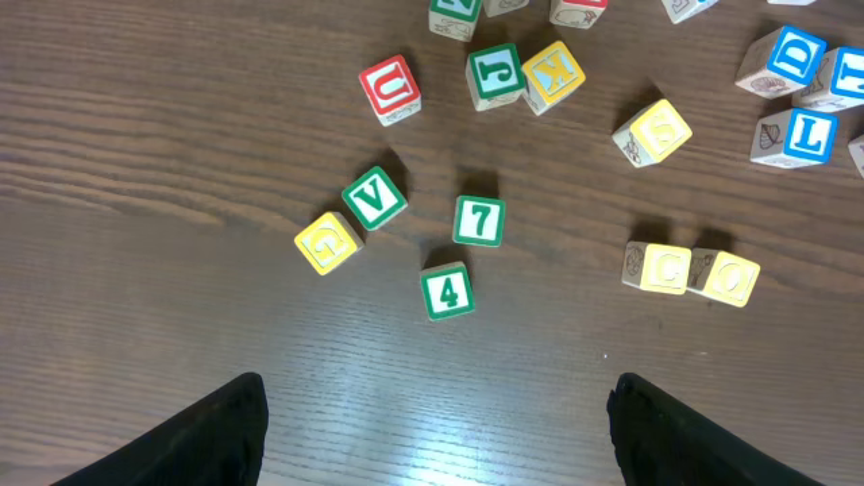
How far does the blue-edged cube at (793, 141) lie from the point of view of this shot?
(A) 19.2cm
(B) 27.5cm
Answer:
(B)
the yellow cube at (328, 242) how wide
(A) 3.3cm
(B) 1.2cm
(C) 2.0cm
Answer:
(A)
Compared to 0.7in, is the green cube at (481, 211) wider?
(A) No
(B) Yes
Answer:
(B)
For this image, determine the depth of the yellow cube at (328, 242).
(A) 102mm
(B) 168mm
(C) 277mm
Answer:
(C)
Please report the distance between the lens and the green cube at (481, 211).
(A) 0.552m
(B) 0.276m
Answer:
(B)
